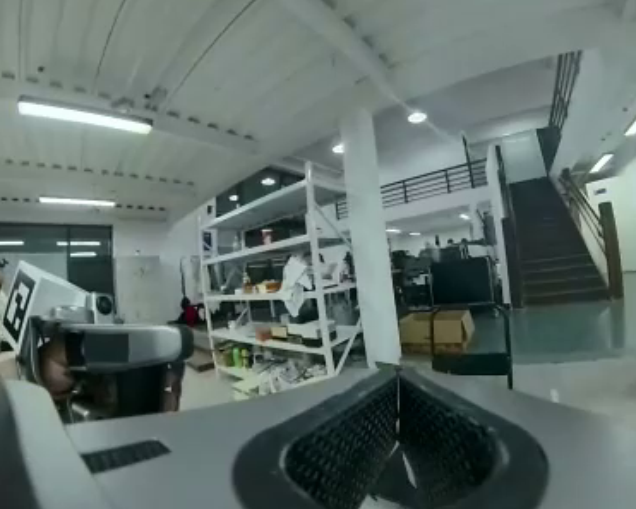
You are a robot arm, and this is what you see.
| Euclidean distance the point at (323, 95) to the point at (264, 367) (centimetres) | 289 |
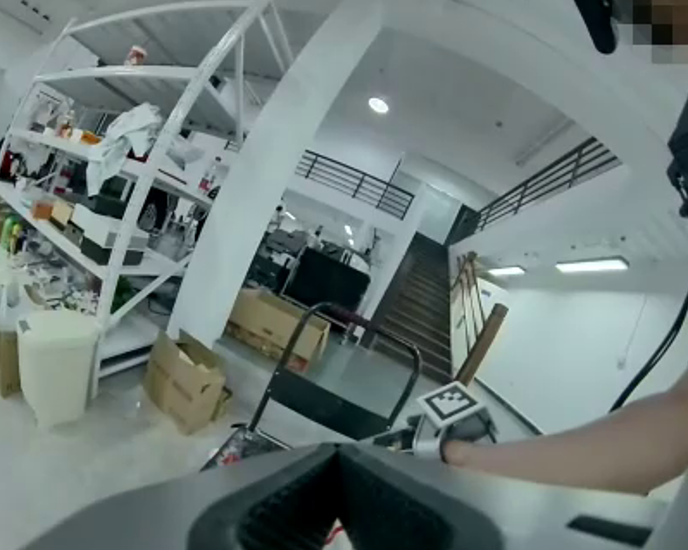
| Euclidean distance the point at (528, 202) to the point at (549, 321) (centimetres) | 196 |
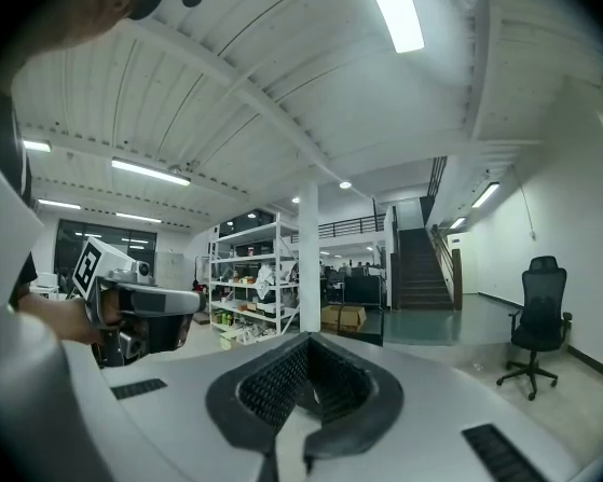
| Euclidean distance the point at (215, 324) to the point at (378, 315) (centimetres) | 327 |
